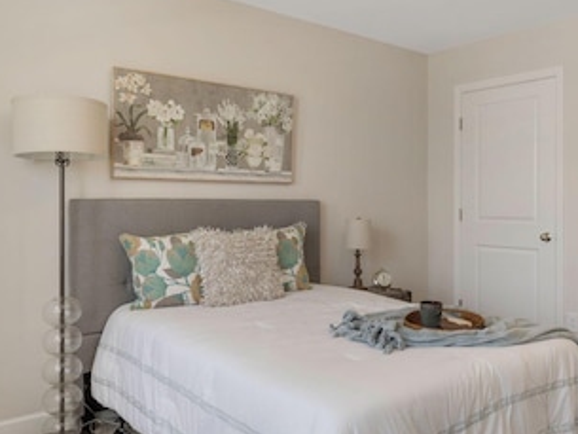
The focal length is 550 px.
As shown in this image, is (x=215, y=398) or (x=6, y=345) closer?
(x=215, y=398)

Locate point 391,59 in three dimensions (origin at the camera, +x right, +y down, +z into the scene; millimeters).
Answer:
(832, -1259, 4306)

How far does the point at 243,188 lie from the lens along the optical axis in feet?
11.7

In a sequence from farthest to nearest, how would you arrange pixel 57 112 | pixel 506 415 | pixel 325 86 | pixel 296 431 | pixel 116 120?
pixel 325 86 → pixel 116 120 → pixel 57 112 → pixel 506 415 → pixel 296 431

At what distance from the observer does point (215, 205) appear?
11.0 ft

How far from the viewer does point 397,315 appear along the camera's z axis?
94.6 inches

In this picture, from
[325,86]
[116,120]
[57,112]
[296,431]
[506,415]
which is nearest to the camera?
[296,431]

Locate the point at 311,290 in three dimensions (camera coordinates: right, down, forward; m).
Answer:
(0.15, 0.43, 3.22)

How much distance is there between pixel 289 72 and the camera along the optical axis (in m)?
3.74

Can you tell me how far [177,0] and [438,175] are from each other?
2430mm

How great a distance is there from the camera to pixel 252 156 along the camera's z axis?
356 cm

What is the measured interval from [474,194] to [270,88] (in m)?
1.80

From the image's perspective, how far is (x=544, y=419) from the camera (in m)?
1.96

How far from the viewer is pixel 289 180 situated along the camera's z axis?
3740mm

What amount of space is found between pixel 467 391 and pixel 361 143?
2.66 metres

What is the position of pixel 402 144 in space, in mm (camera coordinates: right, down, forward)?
(941, -589, 4393)

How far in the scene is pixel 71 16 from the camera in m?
2.92

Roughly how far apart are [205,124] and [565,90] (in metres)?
2.40

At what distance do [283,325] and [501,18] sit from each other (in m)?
2.62

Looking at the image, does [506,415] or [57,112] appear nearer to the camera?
[506,415]

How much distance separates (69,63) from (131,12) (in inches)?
18.4

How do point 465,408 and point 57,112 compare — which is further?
point 57,112

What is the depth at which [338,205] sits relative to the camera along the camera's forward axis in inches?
158
